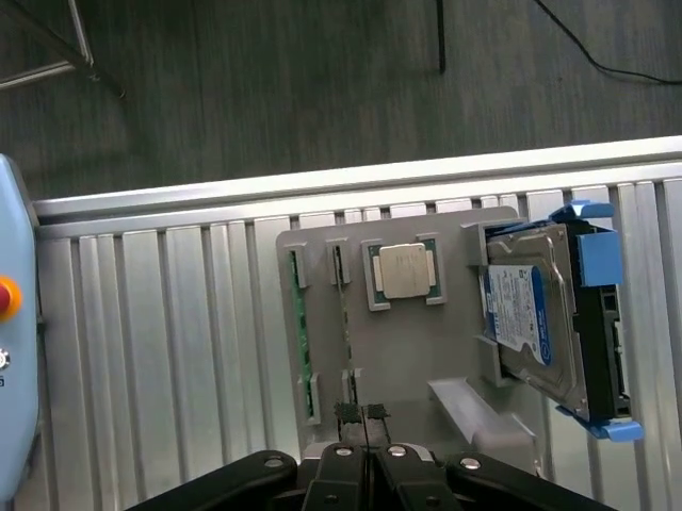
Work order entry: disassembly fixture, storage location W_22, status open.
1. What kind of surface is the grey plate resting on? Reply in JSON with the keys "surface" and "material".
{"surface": "ridged tabletop", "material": "metal"}
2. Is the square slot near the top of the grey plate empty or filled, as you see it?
Filled, with a processor
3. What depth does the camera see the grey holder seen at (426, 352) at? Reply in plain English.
Depth: 35.6 centimetres.
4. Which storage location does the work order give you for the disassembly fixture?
The storage location is W_22.
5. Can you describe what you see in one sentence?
My black gripper is over a grey plate holding computer parts, including a processor, a green circuit board on edge and a hard drive with blue brackets, on a ridged metal table.
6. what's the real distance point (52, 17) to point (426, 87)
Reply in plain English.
Straight line: 112.2 centimetres.
